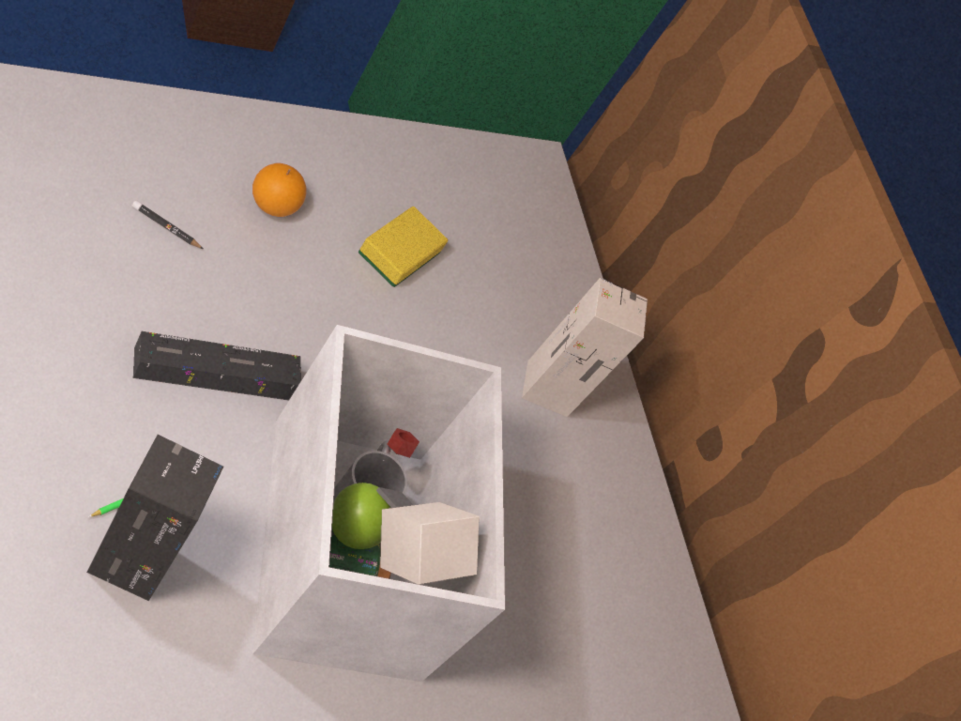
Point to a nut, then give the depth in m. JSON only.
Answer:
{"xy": [403, 442], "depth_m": 1.549}

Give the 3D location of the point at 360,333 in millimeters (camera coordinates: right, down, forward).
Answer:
(-132, -30, 1448)

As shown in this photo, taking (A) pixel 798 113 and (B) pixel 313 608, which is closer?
(B) pixel 313 608

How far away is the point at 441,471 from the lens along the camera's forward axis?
1.581m

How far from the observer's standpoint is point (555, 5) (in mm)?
2559

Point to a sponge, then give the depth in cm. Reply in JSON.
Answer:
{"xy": [403, 246], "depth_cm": 180.2}

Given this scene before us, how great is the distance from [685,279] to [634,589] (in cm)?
46.1

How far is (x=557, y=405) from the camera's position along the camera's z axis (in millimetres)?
1792

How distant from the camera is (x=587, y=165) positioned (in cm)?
212.8

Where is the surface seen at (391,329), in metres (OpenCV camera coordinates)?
(-0.119, -0.041, 1.759)

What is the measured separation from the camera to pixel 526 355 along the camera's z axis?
6.033 ft

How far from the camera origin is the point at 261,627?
4.677 ft

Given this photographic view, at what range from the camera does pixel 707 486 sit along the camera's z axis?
1820 millimetres

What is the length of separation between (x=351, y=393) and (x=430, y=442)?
14.2 centimetres

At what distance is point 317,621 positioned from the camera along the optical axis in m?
1.362

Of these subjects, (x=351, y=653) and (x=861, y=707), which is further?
(x=861, y=707)

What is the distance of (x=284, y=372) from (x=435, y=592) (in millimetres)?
409

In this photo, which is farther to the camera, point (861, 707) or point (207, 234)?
point (207, 234)

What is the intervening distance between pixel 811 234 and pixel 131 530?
90.4 centimetres
